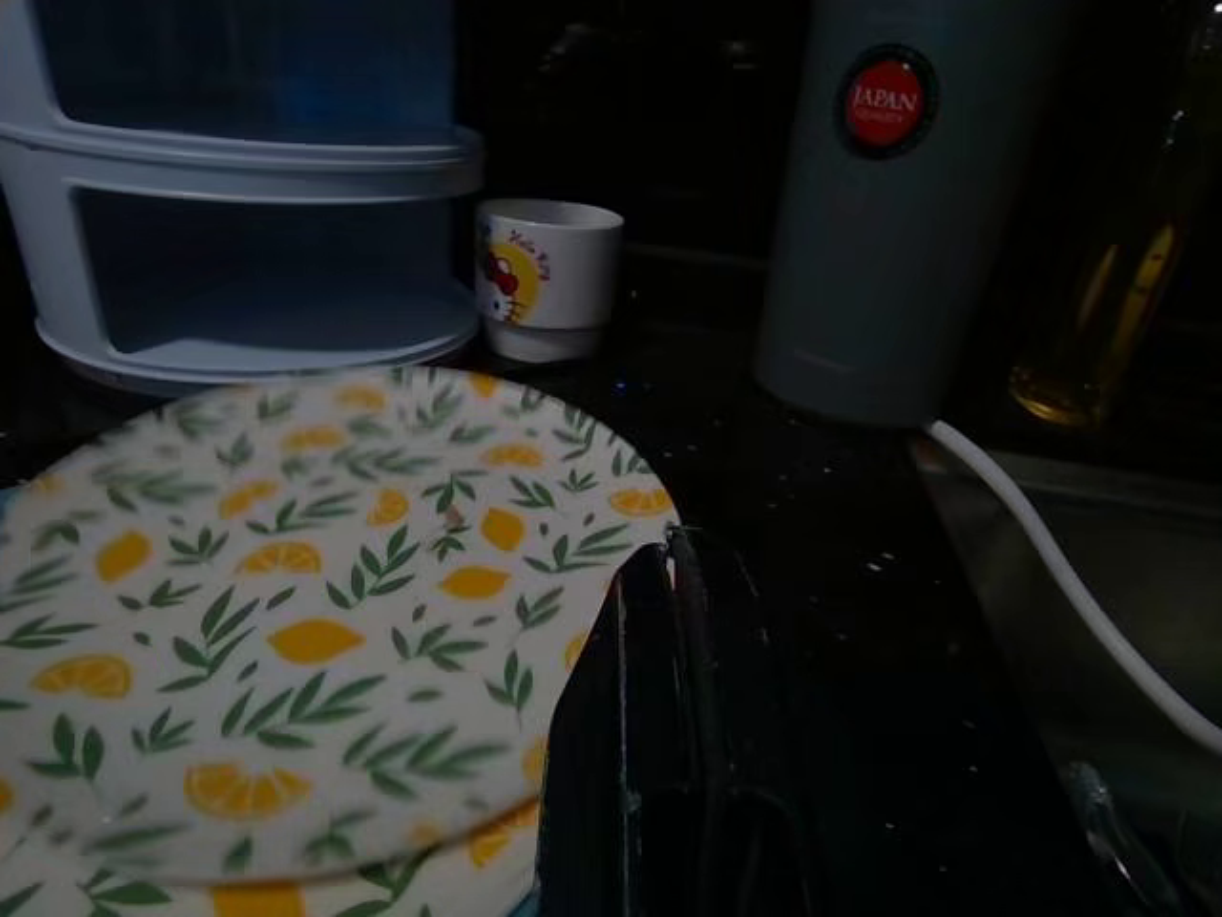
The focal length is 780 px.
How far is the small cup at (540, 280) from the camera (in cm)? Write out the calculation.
Physical span ≈ 7.7 cm
Edges: (476, 277), (614, 284)
Span in the image = √((614 - 476)² + (284 - 277)²) = 138 px
Depth = focal length · physical span / span in the image = 780 · 7.7 / 138 = 43.5 cm
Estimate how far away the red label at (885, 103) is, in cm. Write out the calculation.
Physical span ≈ 3.5 cm
Edges: (844, 103), (925, 103)
Span in the image = 925 - 844 = 81 px
Depth = focal length · physical span / span in the image = 780 · 3.5 / 81 = 33.7 cm
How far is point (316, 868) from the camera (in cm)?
15.4
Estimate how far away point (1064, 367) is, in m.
0.458
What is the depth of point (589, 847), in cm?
6.4
